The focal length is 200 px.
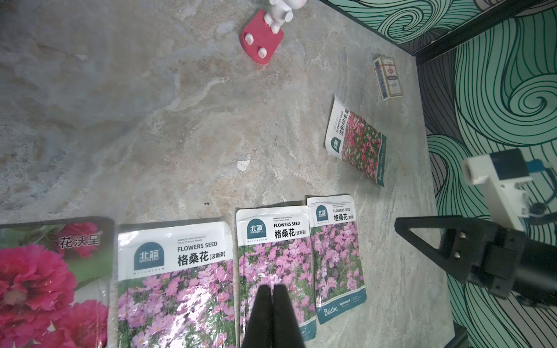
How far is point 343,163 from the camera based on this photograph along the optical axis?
14.89 inches

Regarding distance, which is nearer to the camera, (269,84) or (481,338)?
(269,84)

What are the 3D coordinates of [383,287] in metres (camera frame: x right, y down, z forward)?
(0.197, 0.202, 0.395)

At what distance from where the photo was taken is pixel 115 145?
0.20 meters

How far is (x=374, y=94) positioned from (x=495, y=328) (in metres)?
0.61

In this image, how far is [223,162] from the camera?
0.844ft

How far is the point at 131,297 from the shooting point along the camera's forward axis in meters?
0.19

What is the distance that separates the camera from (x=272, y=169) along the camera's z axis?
0.29 meters

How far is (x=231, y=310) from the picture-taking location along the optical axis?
0.23 m

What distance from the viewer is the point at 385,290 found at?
1.302ft

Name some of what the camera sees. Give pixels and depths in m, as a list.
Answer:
- small card box [387,78]: 0.468 m

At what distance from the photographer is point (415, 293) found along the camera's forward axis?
45.3 centimetres

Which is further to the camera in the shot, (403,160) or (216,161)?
(403,160)

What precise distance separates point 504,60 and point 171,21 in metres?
0.72

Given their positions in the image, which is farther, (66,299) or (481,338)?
(481,338)

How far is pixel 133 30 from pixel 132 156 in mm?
134

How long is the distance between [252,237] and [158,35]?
0.831 ft

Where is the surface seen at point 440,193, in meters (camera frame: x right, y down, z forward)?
(0.464, 0.052, 0.611)
